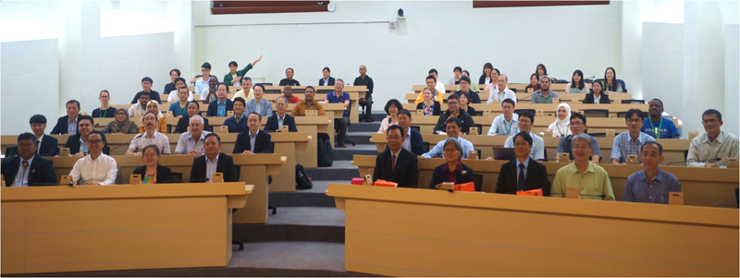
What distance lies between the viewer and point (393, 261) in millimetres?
3090

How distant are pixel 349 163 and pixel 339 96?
1.77 m

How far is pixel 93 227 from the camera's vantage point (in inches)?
129

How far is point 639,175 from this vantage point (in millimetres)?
3074

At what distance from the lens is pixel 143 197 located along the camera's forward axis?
131 inches

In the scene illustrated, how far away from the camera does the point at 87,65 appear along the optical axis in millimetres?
7117

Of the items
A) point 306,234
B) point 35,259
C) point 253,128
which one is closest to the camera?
point 35,259

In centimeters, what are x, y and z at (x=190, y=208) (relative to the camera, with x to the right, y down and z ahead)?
(-113, 43, 334)

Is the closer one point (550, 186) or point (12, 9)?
point (550, 186)

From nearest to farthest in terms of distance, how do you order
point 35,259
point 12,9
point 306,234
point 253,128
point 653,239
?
point 653,239
point 35,259
point 306,234
point 253,128
point 12,9

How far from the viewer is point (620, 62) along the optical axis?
952 centimetres

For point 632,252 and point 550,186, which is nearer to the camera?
point 632,252

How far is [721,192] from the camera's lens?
325 cm

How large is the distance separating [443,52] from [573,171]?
703cm

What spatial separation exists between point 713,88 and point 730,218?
4666mm

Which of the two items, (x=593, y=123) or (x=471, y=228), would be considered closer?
(x=471, y=228)

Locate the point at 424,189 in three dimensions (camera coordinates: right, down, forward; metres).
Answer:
(0.31, 0.29, 3.04)

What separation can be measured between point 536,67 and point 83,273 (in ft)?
25.5

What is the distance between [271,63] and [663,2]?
268 inches

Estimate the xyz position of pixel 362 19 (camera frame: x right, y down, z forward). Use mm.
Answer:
(-150, -2271, 10148)

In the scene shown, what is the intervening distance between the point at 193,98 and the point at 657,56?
280 inches

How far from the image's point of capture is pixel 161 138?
4902 mm

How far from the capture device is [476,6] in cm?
991
